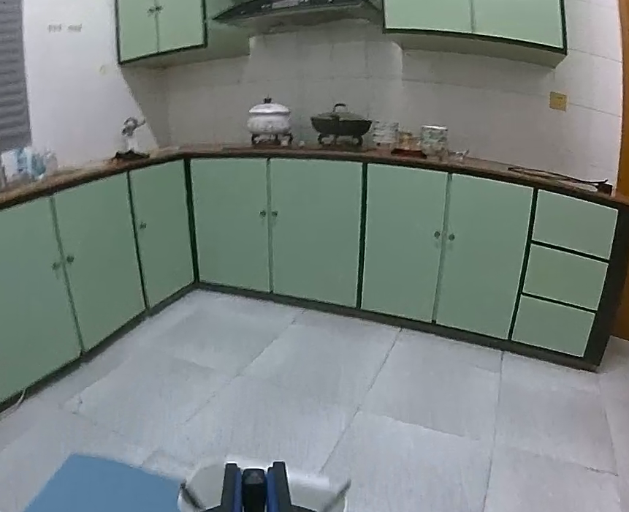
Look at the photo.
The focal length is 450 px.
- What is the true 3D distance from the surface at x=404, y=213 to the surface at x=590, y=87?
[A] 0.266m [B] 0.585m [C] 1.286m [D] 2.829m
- C
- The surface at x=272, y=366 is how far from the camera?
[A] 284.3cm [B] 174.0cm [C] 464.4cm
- B
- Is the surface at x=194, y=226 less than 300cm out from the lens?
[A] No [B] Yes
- B
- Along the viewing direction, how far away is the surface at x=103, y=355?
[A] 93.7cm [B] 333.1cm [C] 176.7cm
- C
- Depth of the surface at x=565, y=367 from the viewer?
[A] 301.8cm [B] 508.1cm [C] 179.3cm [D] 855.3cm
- C
